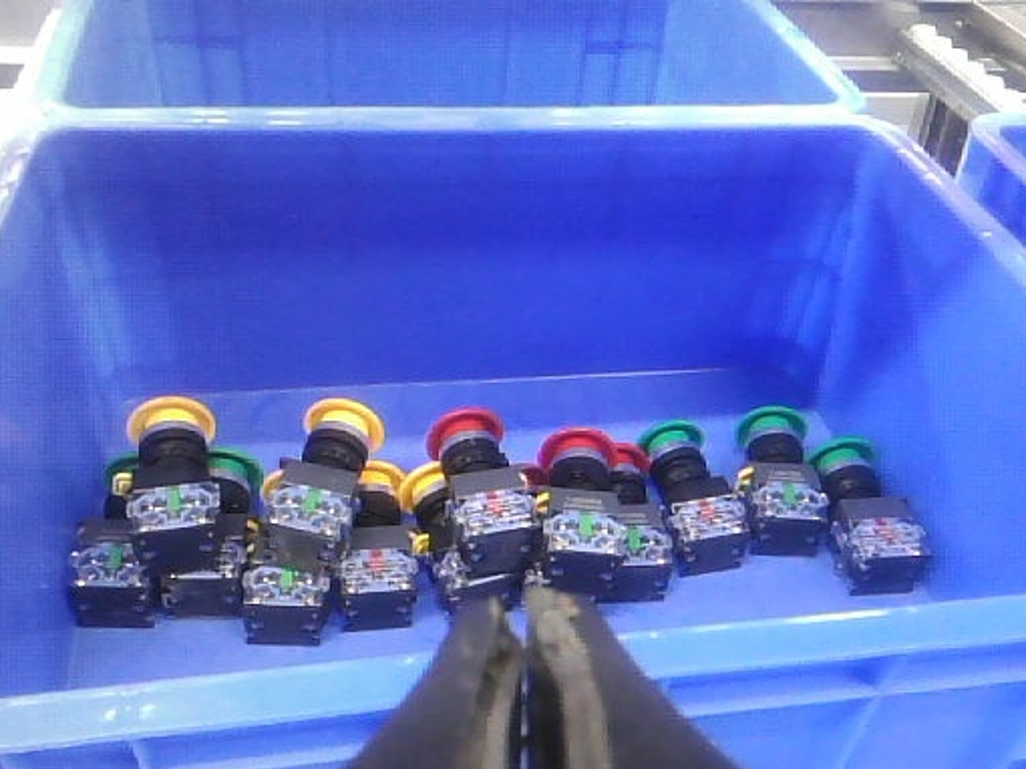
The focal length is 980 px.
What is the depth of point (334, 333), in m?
0.541
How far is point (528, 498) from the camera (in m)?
0.442
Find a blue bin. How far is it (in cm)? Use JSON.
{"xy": [115, 51], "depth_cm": 61.4}
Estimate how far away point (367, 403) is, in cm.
56.0
